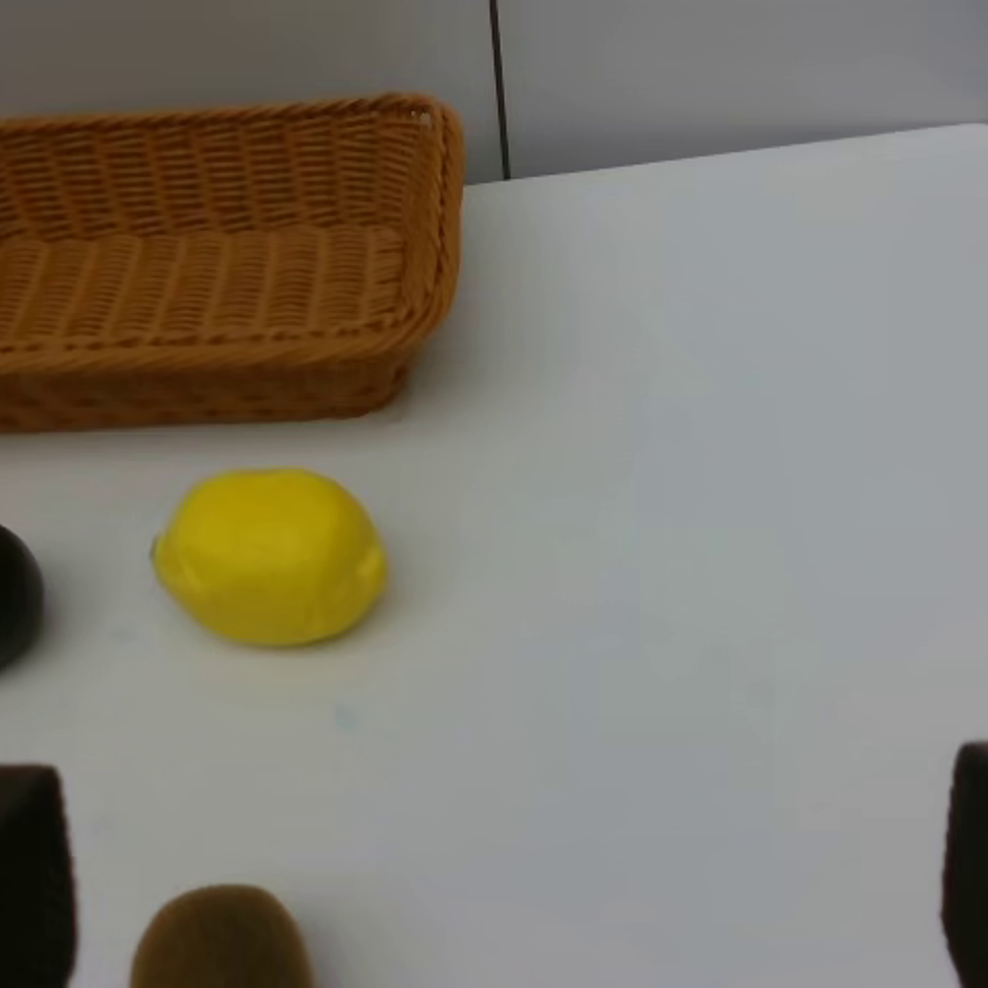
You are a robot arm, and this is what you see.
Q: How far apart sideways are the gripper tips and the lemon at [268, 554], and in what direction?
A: Just about 7.2 centimetres left.
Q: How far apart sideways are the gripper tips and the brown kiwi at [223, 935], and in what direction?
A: Just about 7.1 centimetres left.
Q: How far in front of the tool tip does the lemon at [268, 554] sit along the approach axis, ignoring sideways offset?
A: Approx. 29.7 centimetres.
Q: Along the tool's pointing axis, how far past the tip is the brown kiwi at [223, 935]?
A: Looks like 17.6 centimetres.
